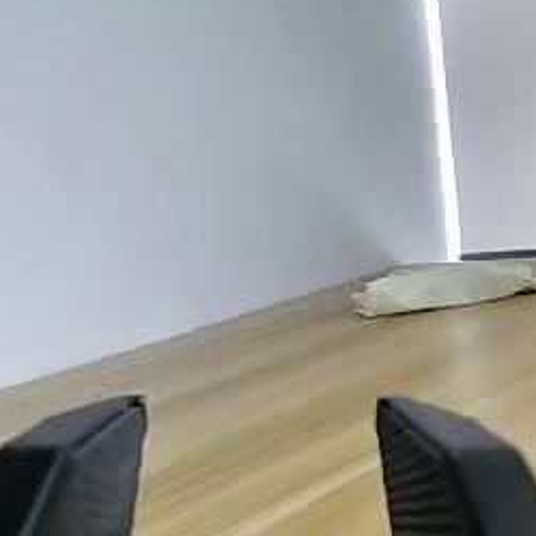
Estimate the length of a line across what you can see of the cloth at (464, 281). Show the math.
True size ≈ 20.4 cm
Endpoints: (353, 296), (534, 273)
Size in the image = √((534 − 353)² + (296 − 273)²) = 182 px
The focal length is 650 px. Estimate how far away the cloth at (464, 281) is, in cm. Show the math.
Distance from the camera = focal length × true size ÷ size in the image = 650 × 20.4 ÷ 182 = 72.9 cm
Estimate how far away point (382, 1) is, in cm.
90.7
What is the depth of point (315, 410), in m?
0.448
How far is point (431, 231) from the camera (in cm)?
102.1
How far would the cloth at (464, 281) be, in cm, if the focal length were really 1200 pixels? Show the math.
Distance from the camera = focal length × true size ÷ size in the image = 1200 × 20.4 ÷ 182 = 134.5 cm
